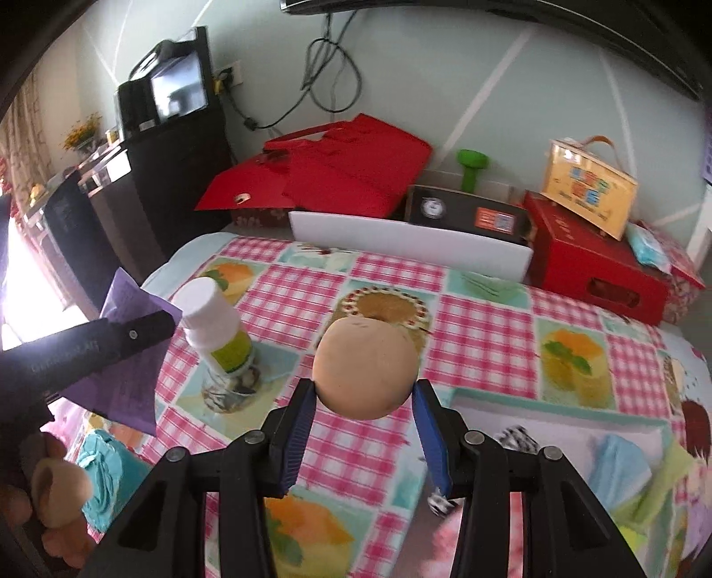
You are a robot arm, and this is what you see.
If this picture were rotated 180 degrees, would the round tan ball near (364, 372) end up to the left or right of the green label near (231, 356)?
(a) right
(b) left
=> (b)
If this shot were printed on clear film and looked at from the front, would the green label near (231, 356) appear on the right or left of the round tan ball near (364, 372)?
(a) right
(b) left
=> (b)
